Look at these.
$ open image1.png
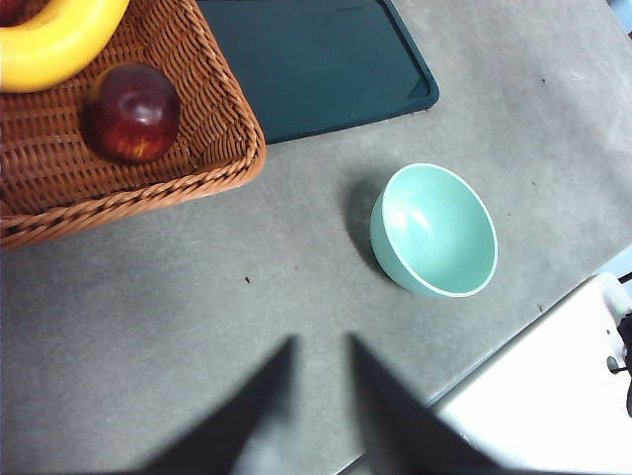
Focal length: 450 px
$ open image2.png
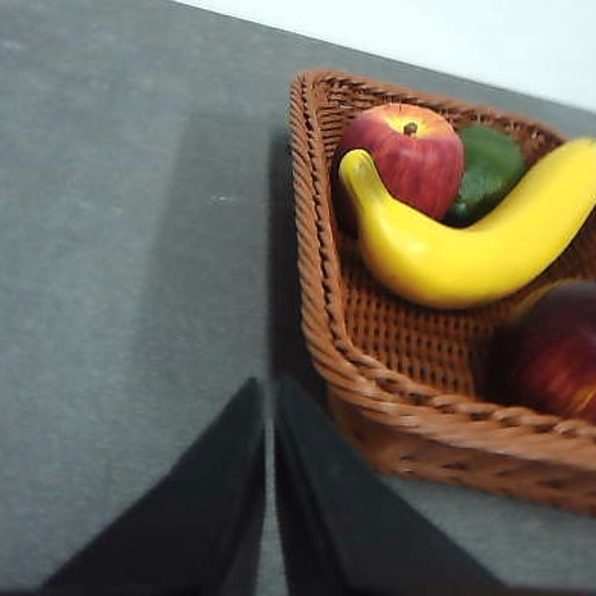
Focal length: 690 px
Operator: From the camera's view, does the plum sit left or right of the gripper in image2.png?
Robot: Right.
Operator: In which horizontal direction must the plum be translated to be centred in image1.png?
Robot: Right.
